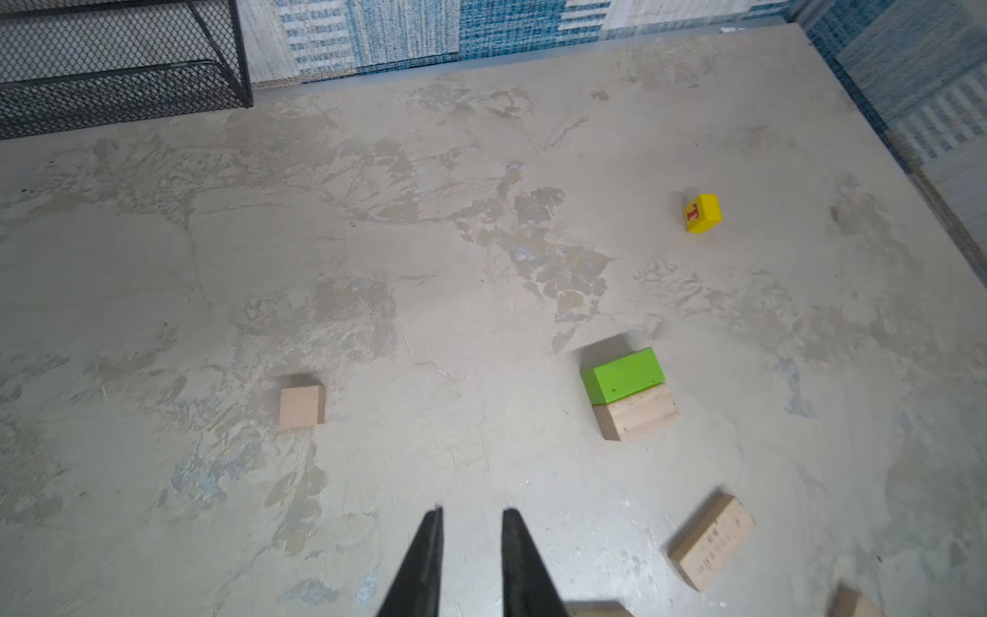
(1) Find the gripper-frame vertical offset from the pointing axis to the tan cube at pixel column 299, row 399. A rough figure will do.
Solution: 11 centimetres down
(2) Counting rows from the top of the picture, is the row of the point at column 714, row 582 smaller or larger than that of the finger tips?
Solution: larger
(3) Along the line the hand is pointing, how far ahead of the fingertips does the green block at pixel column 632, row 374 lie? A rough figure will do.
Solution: 18 centimetres
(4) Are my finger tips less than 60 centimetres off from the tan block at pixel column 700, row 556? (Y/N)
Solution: Y
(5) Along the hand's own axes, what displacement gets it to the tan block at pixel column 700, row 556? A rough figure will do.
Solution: 19 centimetres right, 21 centimetres down and 10 centimetres forward
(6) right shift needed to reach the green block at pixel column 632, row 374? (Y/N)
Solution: Y
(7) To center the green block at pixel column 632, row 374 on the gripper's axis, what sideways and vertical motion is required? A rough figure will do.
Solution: 14 centimetres right and 10 centimetres down
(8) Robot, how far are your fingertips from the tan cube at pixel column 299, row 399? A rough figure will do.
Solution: 23 centimetres
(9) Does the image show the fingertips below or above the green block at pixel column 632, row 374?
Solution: below
